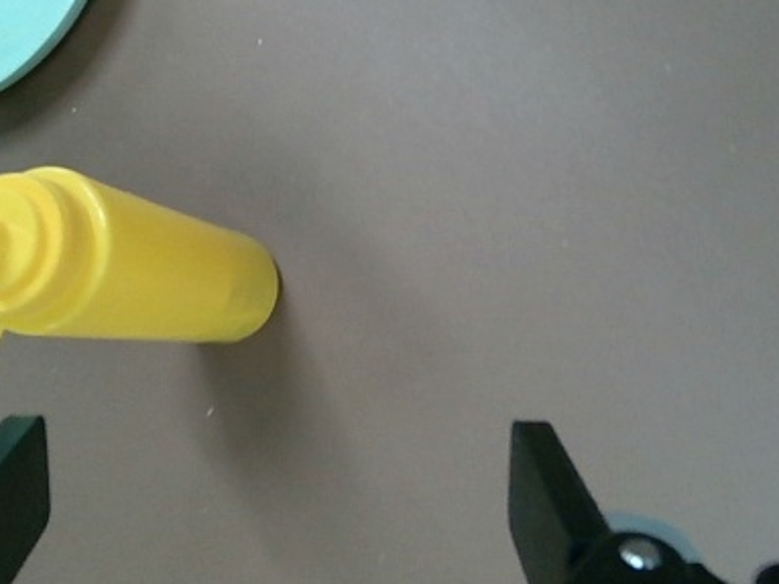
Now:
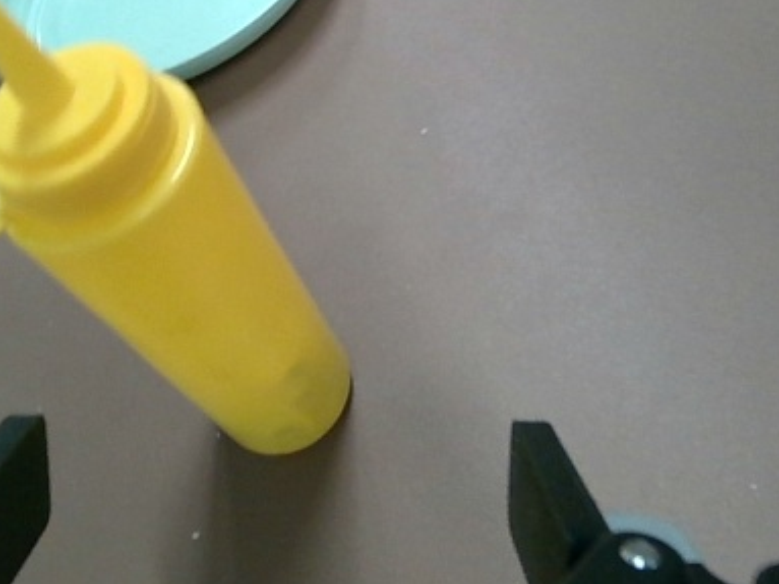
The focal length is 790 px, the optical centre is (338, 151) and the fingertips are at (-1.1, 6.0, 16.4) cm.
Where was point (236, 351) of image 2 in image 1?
[190, 308]
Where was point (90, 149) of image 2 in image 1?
[41, 265]
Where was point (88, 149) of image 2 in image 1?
[40, 265]
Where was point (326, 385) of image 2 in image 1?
[261, 283]
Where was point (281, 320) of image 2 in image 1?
[214, 269]
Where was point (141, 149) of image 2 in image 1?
[75, 247]
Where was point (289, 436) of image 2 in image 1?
[248, 326]
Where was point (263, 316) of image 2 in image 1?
[199, 278]
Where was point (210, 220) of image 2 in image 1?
[140, 256]
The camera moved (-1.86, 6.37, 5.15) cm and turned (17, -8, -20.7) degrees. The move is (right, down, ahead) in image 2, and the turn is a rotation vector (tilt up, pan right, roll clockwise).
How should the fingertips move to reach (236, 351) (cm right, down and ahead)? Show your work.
In image 1: (190, 308)
Lens distortion: small
Corrected for the turn = (190, 308) rotated by (-17, 8, 20.7) degrees = (198, 513)
Shift in y = 513 − 351 = 162 px
Pixels from centre = 513 − 151 = 362 px
Depth = (focal length × move down − pixels from centre × move ahead) / shift = (790 × 6.37 − 362 × 5.15) / 162 = (5032.3 − 1864.3) / 162 = 3168 / 162 = 19.6 cm
Right of the camera = (x − centre x) × depth / focal length = (236 − 338) × 19.6 / 790 = -2.5 cm
Down from the camera = (y − centre y) × depth / focal length = (351 − 151) × 19.6 / 790 = 5.0 cm
Offset = (right, down, depth) − fingertips = (-2.5, 5.0, 19.6) − (-1.1, 6.0, 16.4) = (-1.4, -1.0, 3.2) cm
Between the fingers? no
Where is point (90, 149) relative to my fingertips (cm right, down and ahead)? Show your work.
In image 1: (41, 265)
Lens distortion: small
Corrected for the turn = (41, 265) rotated by (-17, 8, 20.7) degrees = (80, 406)
Shift in y = 406 − 149 = 257 px
Pixels from centre = 406 − 151 = 255 px
Depth = (focal length × move down − pixels from centre × move ahead) / shift = (790 × 6.37 − 255 × 5.15) / 257 = (5032.3 − 1313.25) / 257 = 3719.05 / 257 = 14.5 cm
Right of the camera = (x − centre x) × depth / focal length = (90 − 338) × 14.5 / 790 = -4.6 cm
Down from the camera = (y − centre y) × depth / focal length = (149 − 151) × 14.5 / 790 = 0.0 cm
Offset = (right, down, depth) − fingertips = (-4.6, 0.0, 14.5) − (-1.1, 6.0, 16.4) = (-3.5, -6.0, -1.9) cm
Between the fingers? no
